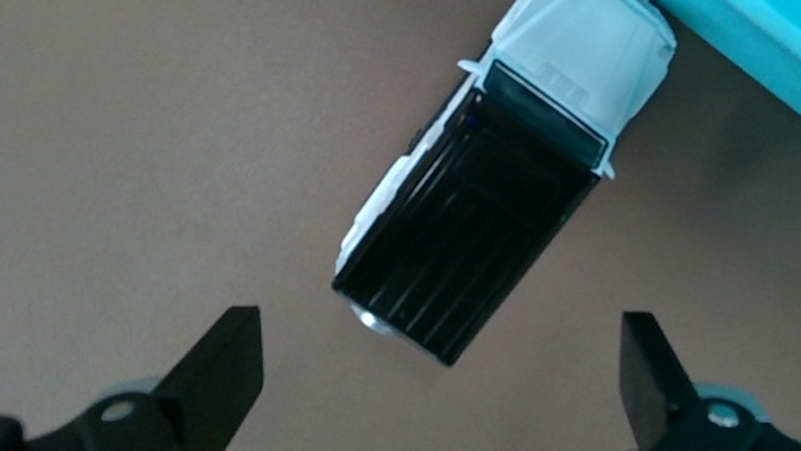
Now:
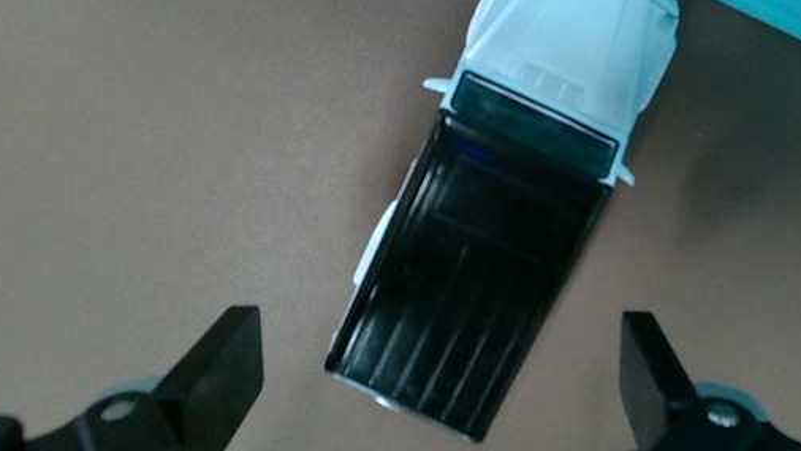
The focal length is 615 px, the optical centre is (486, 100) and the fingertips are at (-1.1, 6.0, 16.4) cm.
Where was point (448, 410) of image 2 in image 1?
[430, 336]
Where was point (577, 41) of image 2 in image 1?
[590, 53]
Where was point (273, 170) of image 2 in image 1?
[293, 111]
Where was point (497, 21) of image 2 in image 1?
[529, 22]
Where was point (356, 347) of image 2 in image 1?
[362, 273]
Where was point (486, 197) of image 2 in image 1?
[498, 166]
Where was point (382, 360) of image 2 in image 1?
[382, 287]
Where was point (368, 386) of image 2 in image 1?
[366, 307]
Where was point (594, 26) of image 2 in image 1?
[607, 43]
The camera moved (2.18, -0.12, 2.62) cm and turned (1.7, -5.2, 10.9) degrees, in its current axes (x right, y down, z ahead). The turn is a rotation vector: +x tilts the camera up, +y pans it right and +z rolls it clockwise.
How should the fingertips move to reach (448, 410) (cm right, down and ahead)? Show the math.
In image 1: (430, 336)
Lens distortion: small
Corrected for the turn = (430, 336) rotated by (-1.7, 5.2, -10.9) degrees = (533, 358)
Disparity in x = 533 − 448 = 85 px
Pixels from centre = 533 − 486 = 47 px
Depth = (focal length × move right − pixels from centre × move ahead) / disparity = (615 × 2.18 − 47 × 2.62) / 85 = (1340.7 − 123.14) / 85 = 1217.56 / 85 = 14.3 cm
Right of the camera = (x − centre x) × depth / focal length = (448 − 486) × 14.3 / 615 = -0.9 cm
Down from the camera = (y − centre y) × depth / focal length = (410 − 100) × 14.3 / 615 = 7.2 cm
Offset = (right, down, depth) − fingertips = (-0.9, 7.2, 14.3) − (-1.1, 6.0, 16.4) = (0.2, 1.2, -2.1) cm
Is that point where the fingertips would close? maybe
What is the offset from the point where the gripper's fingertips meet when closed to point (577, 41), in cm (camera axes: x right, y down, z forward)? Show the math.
In image 1: (590, 53)
Lens distortion: small
Corrected for the turn = (590, 53) rotated by (-1.7, 5.2, -10.9) degrees = (639, 46)
Disparity in x = 639 − 577 = 62 px
Pixels from centre = 639 − 486 = 153 px
Depth = (focal length × move right − pixels from centre × move ahead) / disparity = (615 × 2.18 − 153 × 2.62) / 62 = (1340.7 − 400.86) / 62 = 939.84 / 62 = 15.2 cm
Right of the camera = (x − centre x) × depth / focal length = (577 − 486) × 15.2 / 615 = 2.2 cm
Down from the camera = (y − centre y) × depth / focal length = (41 − 100) × 15.2 / 615 = -1.5 cm
Offset = (right, down, depth) − fingertips = (2.2, -1.5, 15.2) − (-1.1, 6.0, 16.4) = (3.3, -7.5, -1.2) cm
Is that point where the fingertips would close? no
